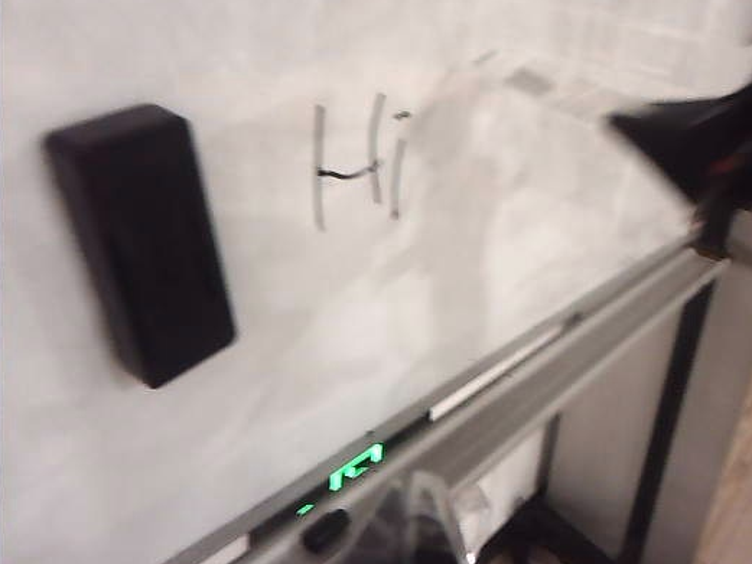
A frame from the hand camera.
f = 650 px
finger-to-black eraser at (137, 238) gap (centimeters)	22.7
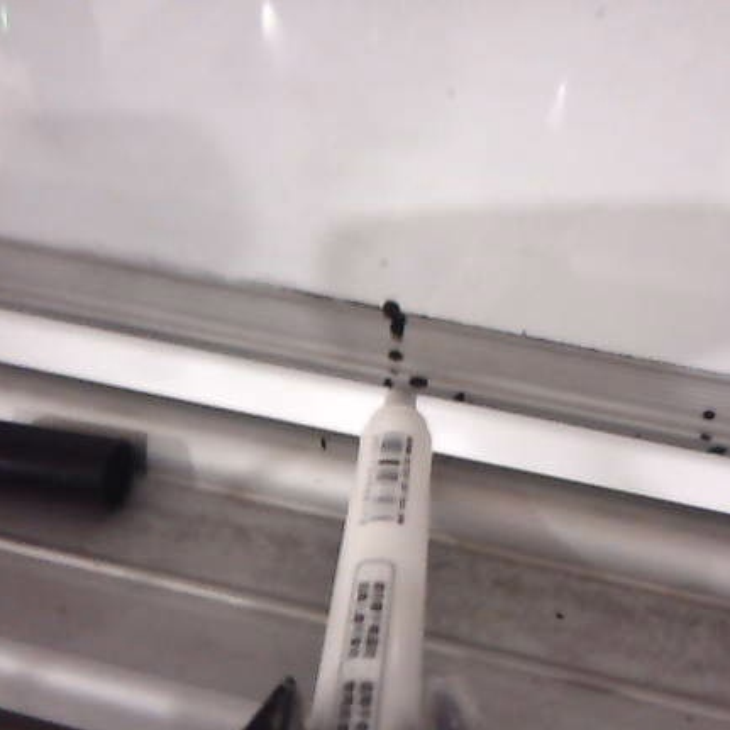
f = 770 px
finger-to-short black cap at (43, 463) gap (centimeters)	9.5
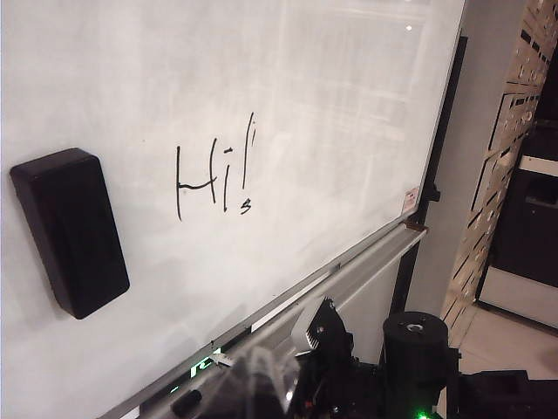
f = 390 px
finger-to-black eraser block at (71, 230) gap (centimeters)	23.4
